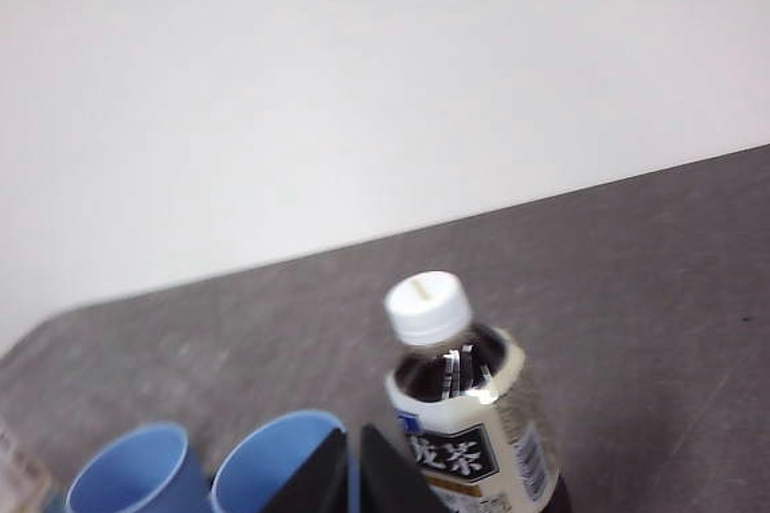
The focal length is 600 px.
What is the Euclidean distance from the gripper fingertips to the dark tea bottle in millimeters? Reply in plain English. The gap between the jaw tips and the dark tea bottle is about 125 millimetres.
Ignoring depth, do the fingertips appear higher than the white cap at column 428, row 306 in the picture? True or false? False.
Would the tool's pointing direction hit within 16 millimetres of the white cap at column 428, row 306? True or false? false
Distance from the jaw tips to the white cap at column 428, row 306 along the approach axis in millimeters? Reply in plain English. Measured along the approach axis, the fingertips are short of the white cap at column 428, row 306 by 119 millimetres.
